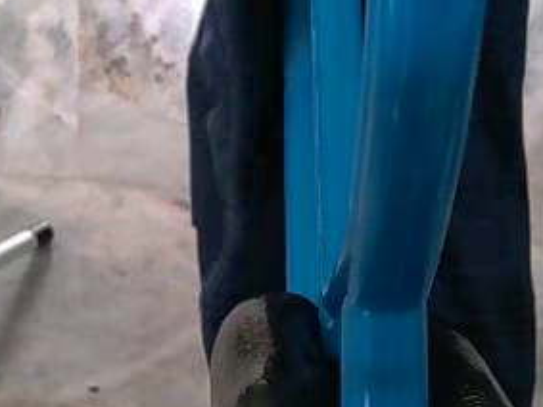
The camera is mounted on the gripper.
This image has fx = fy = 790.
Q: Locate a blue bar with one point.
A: (398, 214)
